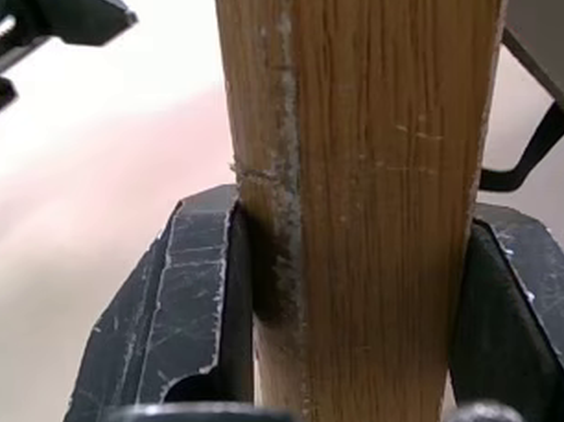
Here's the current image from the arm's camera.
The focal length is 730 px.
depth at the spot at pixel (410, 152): 3.1 inches.
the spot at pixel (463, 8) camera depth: 2.8 inches.
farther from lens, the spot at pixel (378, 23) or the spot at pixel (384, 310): The spot at pixel (384, 310).
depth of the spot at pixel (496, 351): 3.0 inches.
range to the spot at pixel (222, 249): 3.2 inches.
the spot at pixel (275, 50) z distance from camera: 2.9 inches.
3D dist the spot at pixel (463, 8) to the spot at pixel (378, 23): 0.3 inches.
